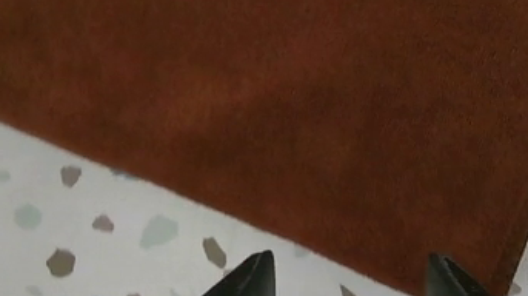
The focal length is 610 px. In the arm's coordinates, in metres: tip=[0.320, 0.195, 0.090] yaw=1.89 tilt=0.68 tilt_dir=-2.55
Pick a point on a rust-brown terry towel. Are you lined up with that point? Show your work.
Rust-brown terry towel: at (339, 28)
Where the gripper would land if lowered vertically: (394, 199)
Error right in the image ≈ -0.018 m
Error up in the image ≈ 0.060 m
Image right, in the arm's axes = (cos(yaw), sin(yaw)) = (cos(1.89), sin(1.89)) = (-0.314, 0.949)
Image up, in the arm's axes = (-sin(yaw), cos(yaw)) = (-0.949, -0.314)
Move = error right · image right + error up · image up = -0.018 · (-0.314, 0.949) + 0.060 · (-0.949, -0.314) = (-0.051, -0.036) m
New position = tip + move = (0.320, 0.195) + (-0.051, -0.036) = (0.269, 0.159) m
Distance to move = √((-0.051)² + (-0.036)²) = 0.062 m
Lined up (within 0.02 m)? 0.062 ≥ 0.02, so no
